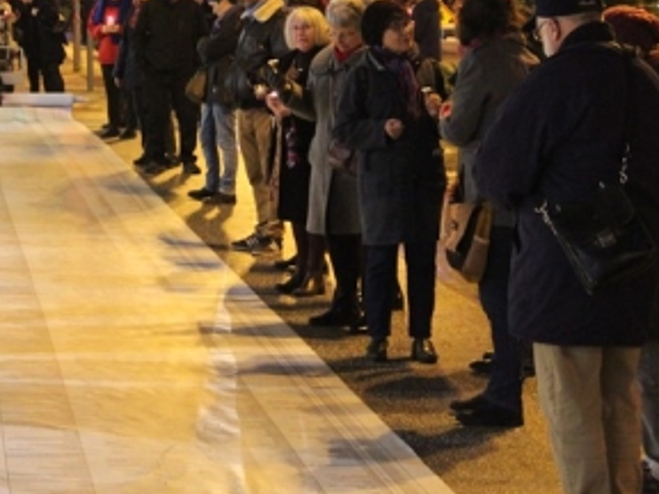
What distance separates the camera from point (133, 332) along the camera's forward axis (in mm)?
10241

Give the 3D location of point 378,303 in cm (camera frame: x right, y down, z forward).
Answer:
(25, 28, 952)

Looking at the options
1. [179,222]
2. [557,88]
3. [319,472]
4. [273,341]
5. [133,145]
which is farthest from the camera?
[133,145]

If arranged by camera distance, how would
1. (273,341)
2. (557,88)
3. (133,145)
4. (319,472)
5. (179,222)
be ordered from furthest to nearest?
(133,145)
(179,222)
(273,341)
(319,472)
(557,88)

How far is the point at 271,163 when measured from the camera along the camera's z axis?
13.3 m

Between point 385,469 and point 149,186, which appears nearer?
point 385,469

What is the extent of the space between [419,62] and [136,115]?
40.2 feet

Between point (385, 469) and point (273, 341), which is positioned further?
point (273, 341)

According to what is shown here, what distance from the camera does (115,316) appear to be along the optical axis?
1070 centimetres

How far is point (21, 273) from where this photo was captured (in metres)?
12.1

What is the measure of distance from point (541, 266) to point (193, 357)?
150 inches

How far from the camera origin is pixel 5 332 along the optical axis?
10.1 m

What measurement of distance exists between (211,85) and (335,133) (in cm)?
618

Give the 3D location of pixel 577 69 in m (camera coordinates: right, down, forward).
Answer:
(0.78, -0.56, 5.97)

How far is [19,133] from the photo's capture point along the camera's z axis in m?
23.0

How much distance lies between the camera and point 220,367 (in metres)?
9.41

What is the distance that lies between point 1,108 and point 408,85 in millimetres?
18347

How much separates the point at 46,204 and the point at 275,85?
445cm

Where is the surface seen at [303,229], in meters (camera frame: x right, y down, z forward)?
(-0.16, -0.11, 11.57)

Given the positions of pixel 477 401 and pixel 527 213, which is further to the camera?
pixel 477 401

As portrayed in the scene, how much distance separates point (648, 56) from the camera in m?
6.96

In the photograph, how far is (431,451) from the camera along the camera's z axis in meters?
7.80

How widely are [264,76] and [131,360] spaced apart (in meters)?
3.50
